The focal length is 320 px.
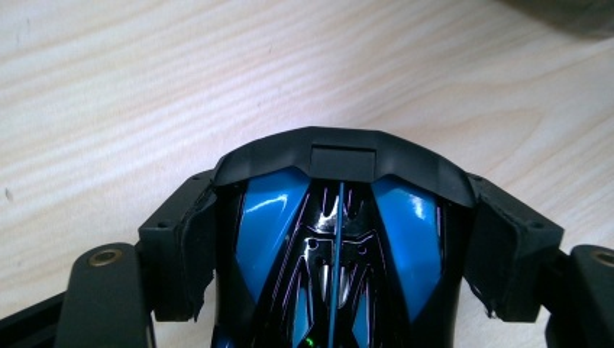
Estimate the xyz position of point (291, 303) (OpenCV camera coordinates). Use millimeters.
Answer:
(-3, 29, 69)

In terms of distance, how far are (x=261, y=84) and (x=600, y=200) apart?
5.46 inches

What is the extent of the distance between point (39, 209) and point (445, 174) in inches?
5.76

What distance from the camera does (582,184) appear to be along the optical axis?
118mm

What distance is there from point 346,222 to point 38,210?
12.5 cm

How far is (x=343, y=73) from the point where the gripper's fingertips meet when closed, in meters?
0.06

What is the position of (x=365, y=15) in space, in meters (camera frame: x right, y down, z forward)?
(0.027, -0.073, 0.144)

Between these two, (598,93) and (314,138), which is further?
(598,93)

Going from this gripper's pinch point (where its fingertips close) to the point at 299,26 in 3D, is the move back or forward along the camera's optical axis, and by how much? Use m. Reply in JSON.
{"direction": "forward", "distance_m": 0.030}

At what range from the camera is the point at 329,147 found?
0.237 feet

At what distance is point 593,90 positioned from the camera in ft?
0.42

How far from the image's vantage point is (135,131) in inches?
5.14

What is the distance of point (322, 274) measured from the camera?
0.07 m

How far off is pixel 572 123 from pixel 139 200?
0.572ft

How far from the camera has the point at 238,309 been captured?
0.229ft

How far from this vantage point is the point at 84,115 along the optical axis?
0.438 ft

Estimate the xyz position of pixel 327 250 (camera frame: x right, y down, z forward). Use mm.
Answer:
(5, 17, 71)

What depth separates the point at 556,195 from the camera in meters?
0.12

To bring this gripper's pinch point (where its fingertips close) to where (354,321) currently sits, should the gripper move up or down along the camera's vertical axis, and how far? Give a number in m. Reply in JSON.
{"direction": "down", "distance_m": 0.024}

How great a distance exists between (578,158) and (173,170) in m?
0.16

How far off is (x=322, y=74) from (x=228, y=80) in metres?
0.04

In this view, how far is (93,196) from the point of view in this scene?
0.12 meters

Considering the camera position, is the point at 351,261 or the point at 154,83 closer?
the point at 351,261

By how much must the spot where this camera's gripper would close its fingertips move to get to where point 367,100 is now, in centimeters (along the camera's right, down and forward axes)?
(1.5, -3.8, 1.8)
